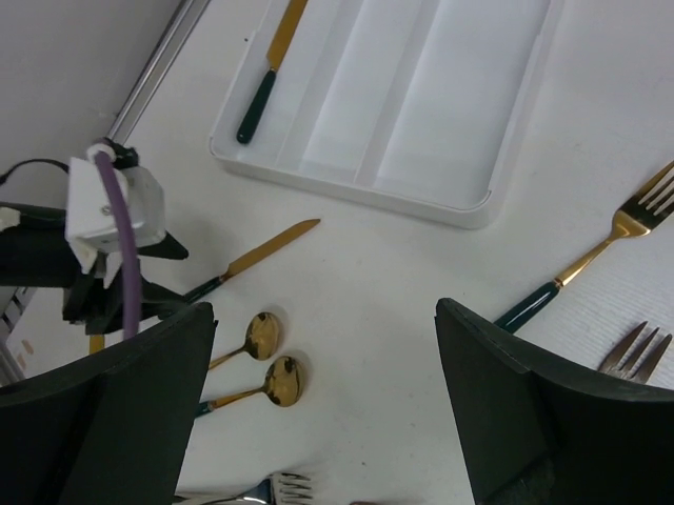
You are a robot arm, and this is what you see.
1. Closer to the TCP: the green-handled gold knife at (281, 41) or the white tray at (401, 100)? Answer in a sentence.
The white tray — that one's closer.
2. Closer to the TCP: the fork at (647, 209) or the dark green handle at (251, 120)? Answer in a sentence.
The fork — that one's closer.
